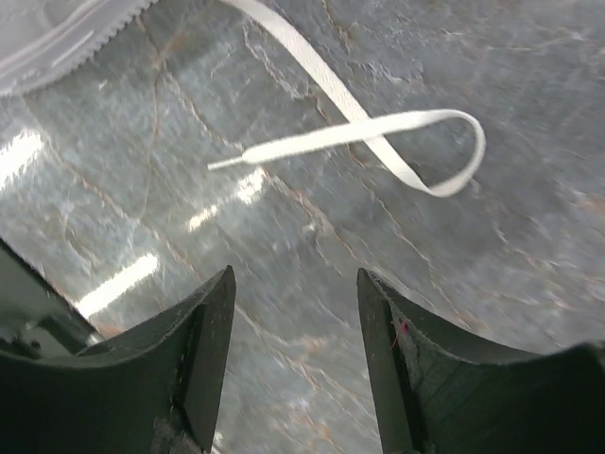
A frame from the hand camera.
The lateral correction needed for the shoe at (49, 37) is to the left.
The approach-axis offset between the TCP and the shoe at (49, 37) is 52 millimetres.
